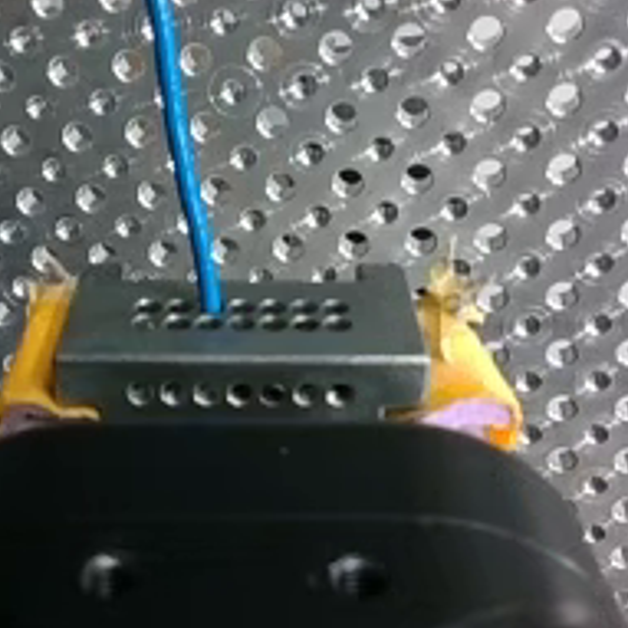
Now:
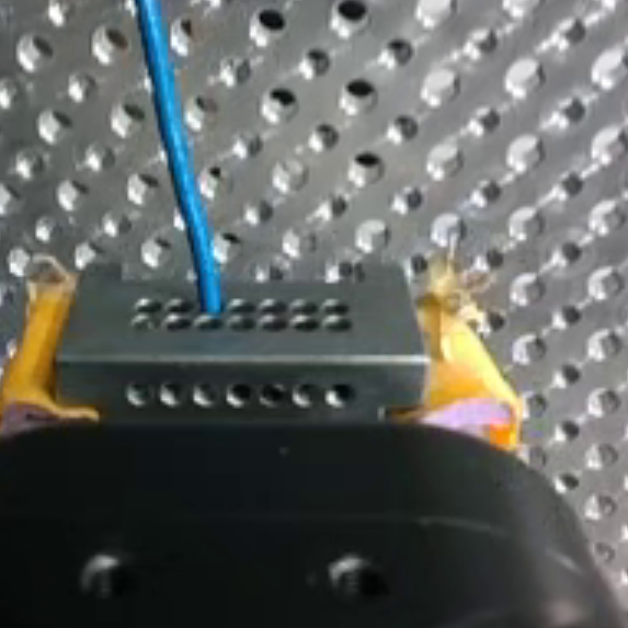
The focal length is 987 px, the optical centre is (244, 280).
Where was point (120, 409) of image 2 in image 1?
on the gripper
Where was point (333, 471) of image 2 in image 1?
on the gripper
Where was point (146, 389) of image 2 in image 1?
on the gripper
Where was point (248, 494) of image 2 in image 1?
on the gripper
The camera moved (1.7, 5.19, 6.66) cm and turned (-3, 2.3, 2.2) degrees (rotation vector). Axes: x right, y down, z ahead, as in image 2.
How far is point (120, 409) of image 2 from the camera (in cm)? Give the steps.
Match in image 1: it moves with the camera, so can't triangulate
Depth ≈ 11.3 cm
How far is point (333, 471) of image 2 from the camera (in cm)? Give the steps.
Match in image 1: it moves with the camera, so can't triangulate
Depth ≈ 8.3 cm
